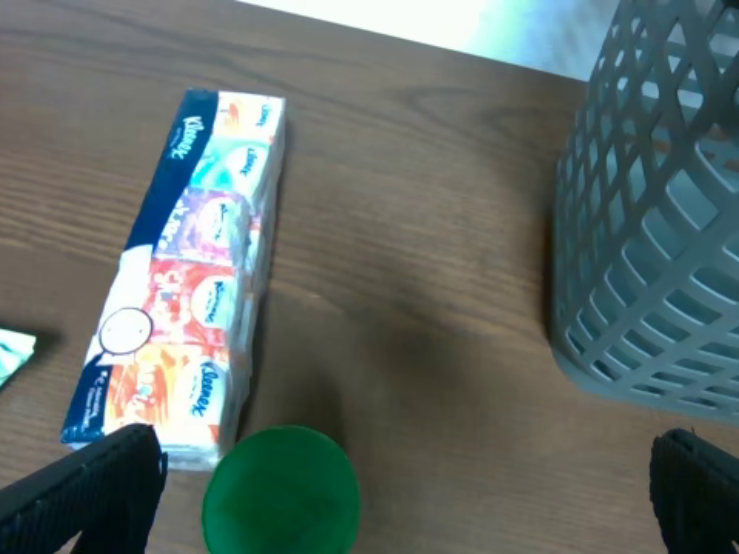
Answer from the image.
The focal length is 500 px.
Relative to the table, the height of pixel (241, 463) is eight centimetres.
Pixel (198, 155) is six centimetres above the table.
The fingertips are twenty-two centimetres off the table.
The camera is thirty-two centimetres above the table.
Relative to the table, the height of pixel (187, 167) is six centimetres.
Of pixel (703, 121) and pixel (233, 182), pixel (703, 121) is higher.
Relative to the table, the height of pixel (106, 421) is five centimetres.
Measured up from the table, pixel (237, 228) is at five centimetres.
